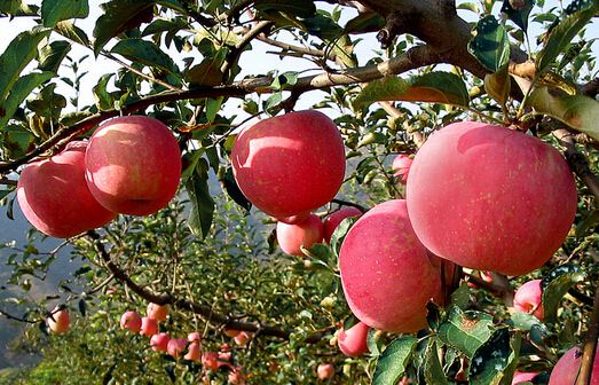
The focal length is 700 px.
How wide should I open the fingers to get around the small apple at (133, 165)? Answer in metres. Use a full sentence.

In reality, the small apple at (133, 165) is 0.078 m wide.

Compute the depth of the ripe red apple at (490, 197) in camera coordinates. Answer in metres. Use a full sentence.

From the look of it, the ripe red apple at (490, 197) is 0.388 m from the camera.

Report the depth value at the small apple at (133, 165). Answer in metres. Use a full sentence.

The small apple at (133, 165) has a depth from the camera of 0.546 m.

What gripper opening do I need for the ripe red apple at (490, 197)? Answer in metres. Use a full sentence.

A grasp on the ripe red apple at (490, 197) requires a jaw opening of about 0.079 m.

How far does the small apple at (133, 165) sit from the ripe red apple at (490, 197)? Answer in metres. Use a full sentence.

In the real scene, the ripe red apple at (490, 197) and the small apple at (133, 165) are separated by 0.284 m, point to point.

